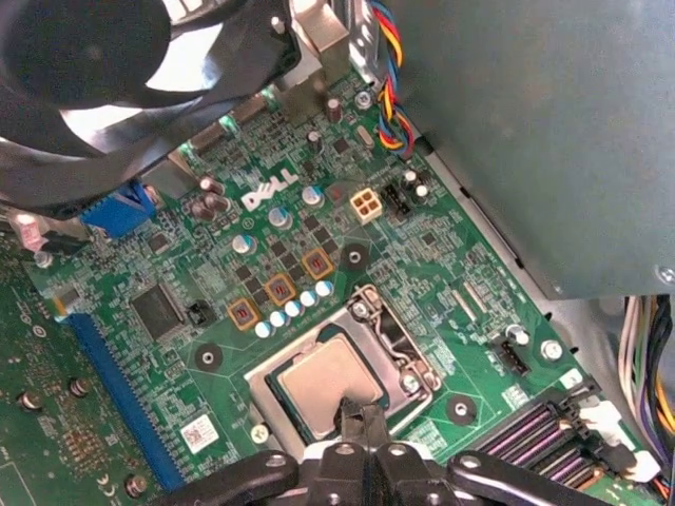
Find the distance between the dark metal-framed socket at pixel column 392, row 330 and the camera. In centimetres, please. Approximately 17.3 cm.
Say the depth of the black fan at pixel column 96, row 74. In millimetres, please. Looks like 95 mm.
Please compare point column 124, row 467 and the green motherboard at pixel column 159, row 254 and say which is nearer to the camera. Pretty sure it's point column 124, row 467.
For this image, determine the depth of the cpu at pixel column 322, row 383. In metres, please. Looks like 0.168 m.
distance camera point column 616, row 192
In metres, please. Estimated at 0.105 m.
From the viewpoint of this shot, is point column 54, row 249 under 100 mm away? no
